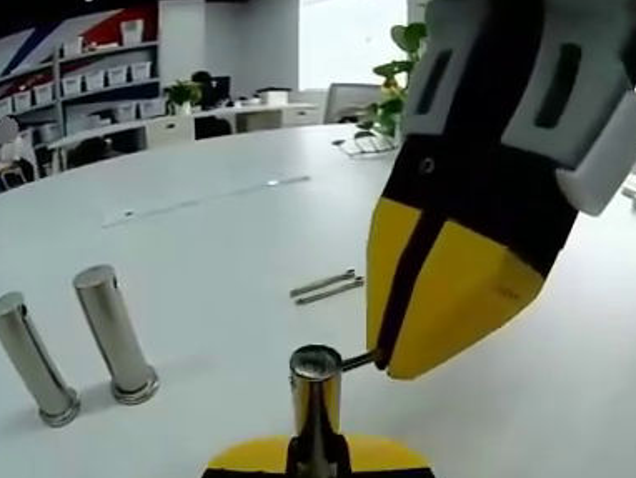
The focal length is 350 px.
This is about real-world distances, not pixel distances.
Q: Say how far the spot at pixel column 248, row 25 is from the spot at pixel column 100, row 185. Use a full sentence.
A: From the spot at pixel column 248, row 25 to the spot at pixel column 100, row 185 it is 571.1 centimetres.
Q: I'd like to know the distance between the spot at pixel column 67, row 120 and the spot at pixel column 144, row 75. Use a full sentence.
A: The distance from the spot at pixel column 67, row 120 to the spot at pixel column 144, row 75 is 128.0 centimetres.
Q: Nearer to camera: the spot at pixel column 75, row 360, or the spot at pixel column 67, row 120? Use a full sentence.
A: Weighing the spot at pixel column 75, row 360 against the spot at pixel column 67, row 120 for camera distance, the nearer is the spot at pixel column 75, row 360.
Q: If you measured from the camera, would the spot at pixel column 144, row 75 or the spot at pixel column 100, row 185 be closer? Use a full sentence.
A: Of the spot at pixel column 144, row 75 and the spot at pixel column 100, row 185, the camera is closer to the spot at pixel column 100, row 185.
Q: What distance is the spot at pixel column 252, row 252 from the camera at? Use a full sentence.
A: Looking through the camera, the spot at pixel column 252, row 252 is about 29.0 centimetres away.
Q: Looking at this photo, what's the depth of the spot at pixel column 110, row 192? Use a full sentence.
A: The estimated depth of the spot at pixel column 110, row 192 from the camera is 50.0 centimetres.
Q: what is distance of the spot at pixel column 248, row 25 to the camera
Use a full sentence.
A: The z-distance from the camera to the spot at pixel column 248, row 25 is 502.8 centimetres.
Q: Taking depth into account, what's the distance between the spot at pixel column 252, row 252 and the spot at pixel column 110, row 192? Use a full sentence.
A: The real-world distance between the spot at pixel column 252, row 252 and the spot at pixel column 110, row 192 is approximately 36.2 centimetres.
